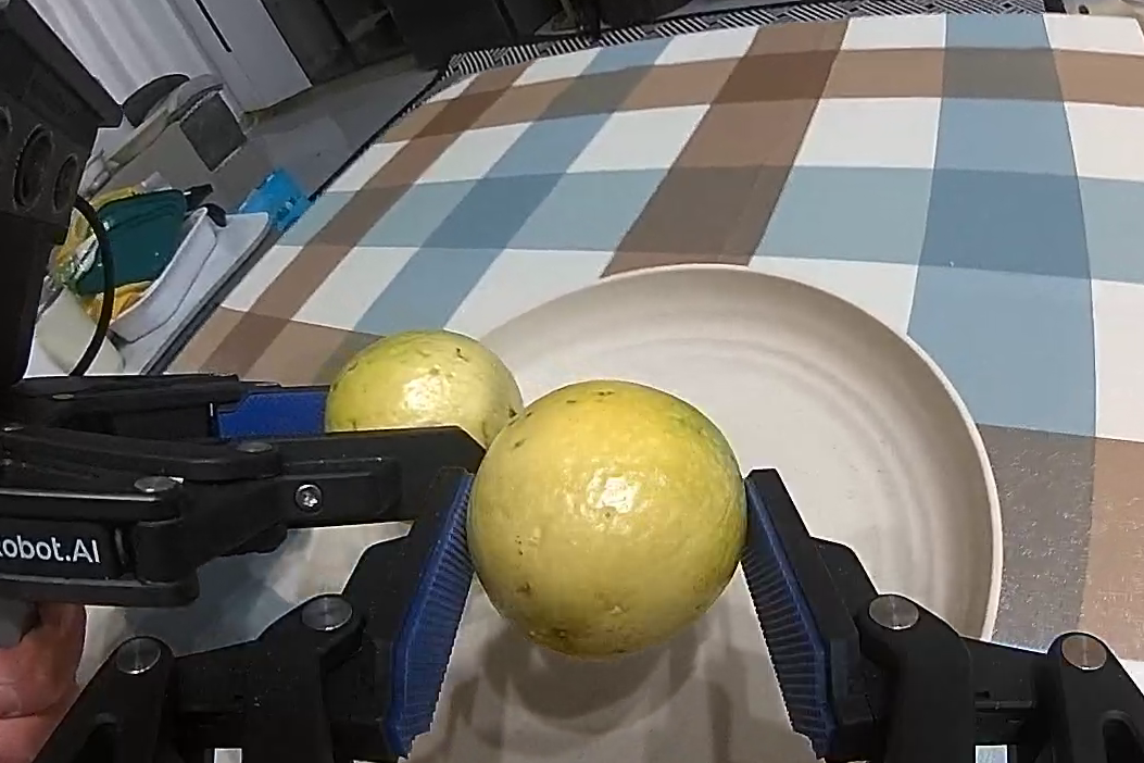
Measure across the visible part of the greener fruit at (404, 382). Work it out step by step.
Actual size ≈ 4.6 cm
Edges: (337, 375), (520, 395)
Size in pixels = √((520 − 337)² + (395 − 375)²) = 184 px
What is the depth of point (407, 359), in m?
0.153
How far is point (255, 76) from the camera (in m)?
2.930
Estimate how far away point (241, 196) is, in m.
1.493
